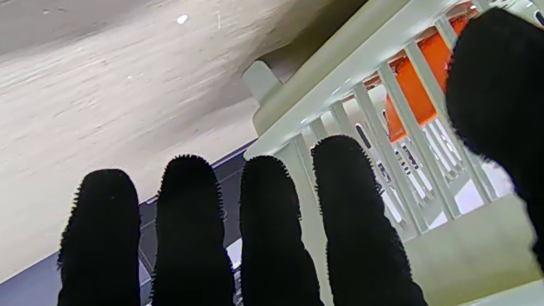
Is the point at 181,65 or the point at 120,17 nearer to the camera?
the point at 120,17

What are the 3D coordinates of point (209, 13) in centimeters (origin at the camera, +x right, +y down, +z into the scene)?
(-3.1, -7.0, 22.6)

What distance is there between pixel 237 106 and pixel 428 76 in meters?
0.21

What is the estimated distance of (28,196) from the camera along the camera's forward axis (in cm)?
30.6

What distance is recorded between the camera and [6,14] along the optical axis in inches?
5.79

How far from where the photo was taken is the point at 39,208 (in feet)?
1.12

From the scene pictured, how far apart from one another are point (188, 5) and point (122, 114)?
95 millimetres

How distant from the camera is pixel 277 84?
1.070 ft

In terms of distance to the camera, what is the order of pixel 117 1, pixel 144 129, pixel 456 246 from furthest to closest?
pixel 144 129 > pixel 456 246 > pixel 117 1

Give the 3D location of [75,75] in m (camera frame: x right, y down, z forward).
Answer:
(-0.089, -0.035, 0.205)

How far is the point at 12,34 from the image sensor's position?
158 millimetres

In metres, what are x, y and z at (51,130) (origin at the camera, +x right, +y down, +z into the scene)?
(-0.117, -0.012, 0.240)

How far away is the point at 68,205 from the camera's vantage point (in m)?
0.38

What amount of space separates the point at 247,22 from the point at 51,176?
0.16 m

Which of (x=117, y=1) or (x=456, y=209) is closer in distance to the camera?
(x=117, y=1)

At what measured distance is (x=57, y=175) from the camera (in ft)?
0.99

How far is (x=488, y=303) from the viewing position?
203mm

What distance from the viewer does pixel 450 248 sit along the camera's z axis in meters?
0.22

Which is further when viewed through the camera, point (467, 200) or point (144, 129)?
point (144, 129)

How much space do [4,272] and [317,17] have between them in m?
0.39

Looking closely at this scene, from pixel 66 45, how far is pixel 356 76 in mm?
152

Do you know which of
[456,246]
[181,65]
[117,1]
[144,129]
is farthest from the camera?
[144,129]
